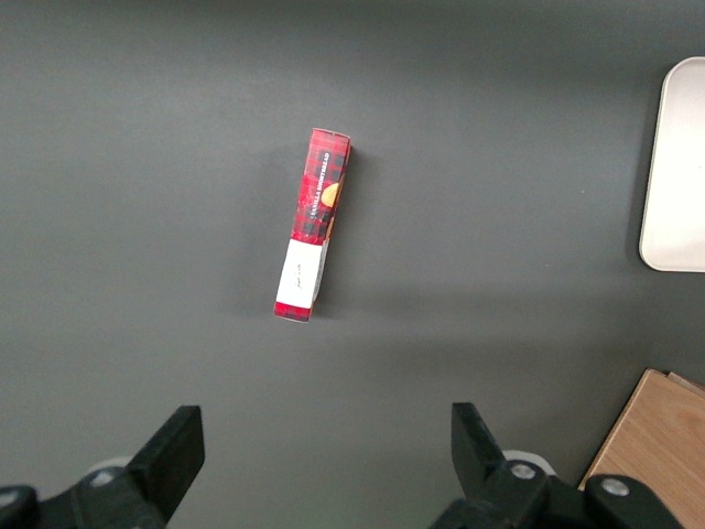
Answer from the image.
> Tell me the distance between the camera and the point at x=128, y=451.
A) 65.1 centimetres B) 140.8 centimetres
A)
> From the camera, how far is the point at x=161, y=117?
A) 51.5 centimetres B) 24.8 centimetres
A)
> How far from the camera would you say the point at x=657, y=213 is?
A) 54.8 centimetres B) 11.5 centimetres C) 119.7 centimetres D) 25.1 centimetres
A)
